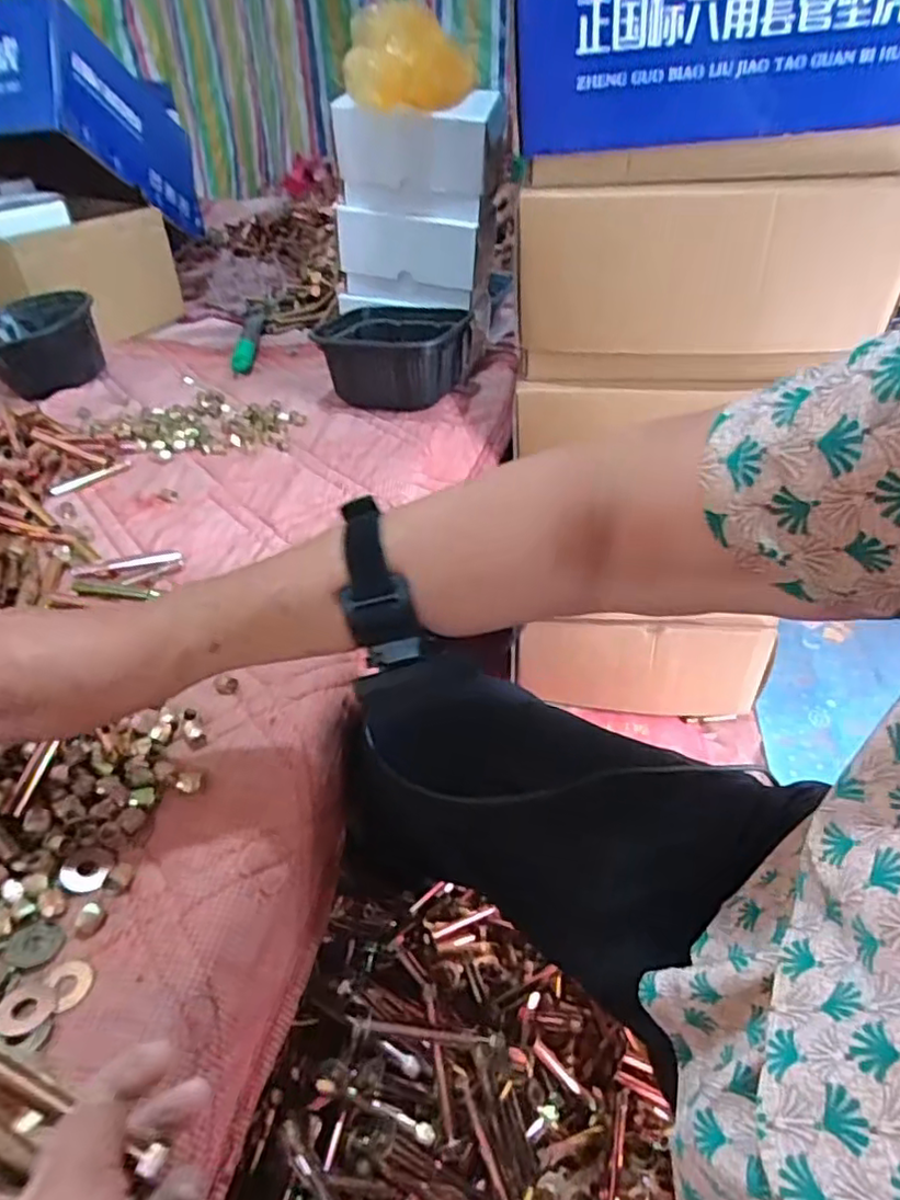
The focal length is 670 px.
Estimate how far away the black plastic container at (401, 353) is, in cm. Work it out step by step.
Endpoints: (312, 337), (469, 346)
Real span ≈ 19.2 cm
Apparent span = √((469 - 312)² + (346 - 337)²) = 157 px
Distance = focal length · real span / apparent span = 670 · 19.2 / 157 = 81.9 cm
